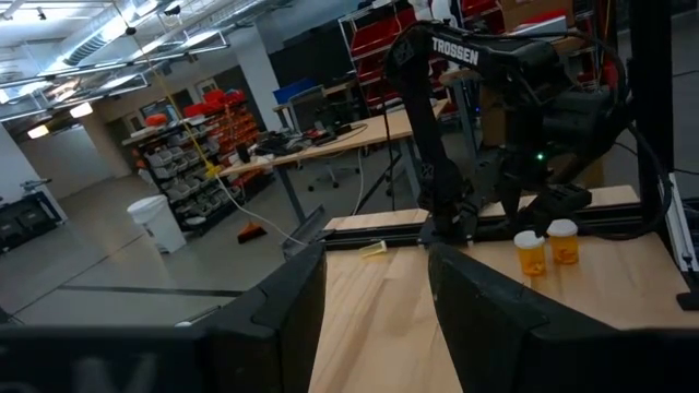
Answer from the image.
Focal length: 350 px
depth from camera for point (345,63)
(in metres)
4.569 metres
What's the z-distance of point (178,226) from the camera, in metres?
3.808 metres
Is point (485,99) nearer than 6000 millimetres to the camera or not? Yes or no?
yes
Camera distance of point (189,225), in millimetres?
3994 millimetres
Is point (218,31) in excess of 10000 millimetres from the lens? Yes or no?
no
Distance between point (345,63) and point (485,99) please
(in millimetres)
2705 millimetres
